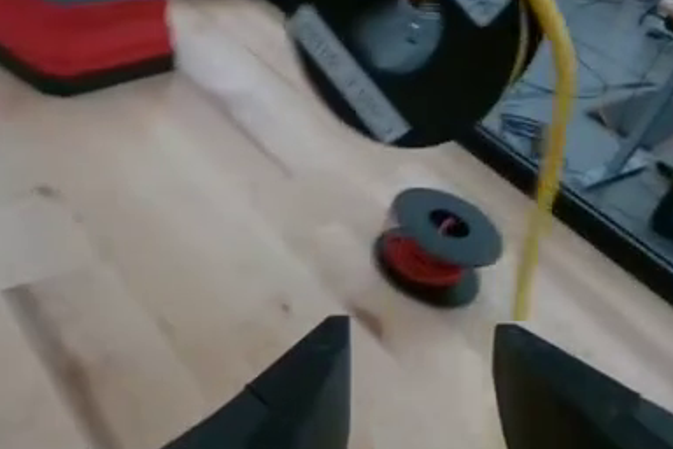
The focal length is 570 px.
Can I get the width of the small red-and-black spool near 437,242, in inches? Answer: 2.1
